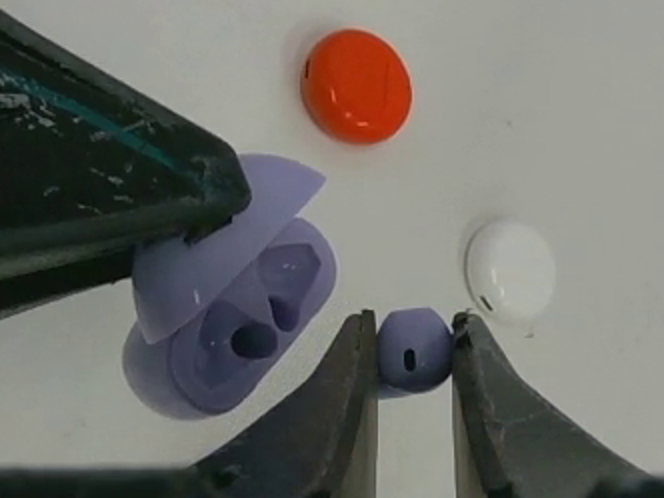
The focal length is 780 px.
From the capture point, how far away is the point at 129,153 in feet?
0.41

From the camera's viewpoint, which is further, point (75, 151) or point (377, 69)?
point (377, 69)

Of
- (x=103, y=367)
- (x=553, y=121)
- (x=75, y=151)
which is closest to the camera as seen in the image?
(x=75, y=151)

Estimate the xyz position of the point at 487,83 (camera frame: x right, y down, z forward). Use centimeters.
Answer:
(7.8, -8.4, 38.6)

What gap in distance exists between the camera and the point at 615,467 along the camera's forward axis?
0.249 ft

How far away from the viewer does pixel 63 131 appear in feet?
0.39

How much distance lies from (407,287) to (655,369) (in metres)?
0.18

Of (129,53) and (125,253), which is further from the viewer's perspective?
(129,53)

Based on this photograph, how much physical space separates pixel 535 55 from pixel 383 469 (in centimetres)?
23.3

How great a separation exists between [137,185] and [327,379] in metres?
0.04

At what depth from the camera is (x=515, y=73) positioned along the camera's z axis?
1.307 ft

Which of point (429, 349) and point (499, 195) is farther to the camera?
point (499, 195)

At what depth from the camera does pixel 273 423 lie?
0.09m

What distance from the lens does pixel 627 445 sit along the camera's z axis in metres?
0.40

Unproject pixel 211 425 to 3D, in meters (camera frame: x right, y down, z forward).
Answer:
(-0.041, 0.061, 0.279)

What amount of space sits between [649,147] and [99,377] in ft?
1.13

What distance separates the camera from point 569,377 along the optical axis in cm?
38.1

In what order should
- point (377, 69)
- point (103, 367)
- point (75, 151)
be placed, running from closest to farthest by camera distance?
point (75, 151) < point (103, 367) < point (377, 69)

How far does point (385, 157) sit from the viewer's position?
342 millimetres

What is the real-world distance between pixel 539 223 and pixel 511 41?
98mm

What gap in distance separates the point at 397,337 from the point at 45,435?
15.8 cm

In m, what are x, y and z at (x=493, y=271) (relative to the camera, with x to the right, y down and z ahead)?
(0.073, 0.010, 0.346)

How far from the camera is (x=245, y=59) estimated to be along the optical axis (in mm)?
313
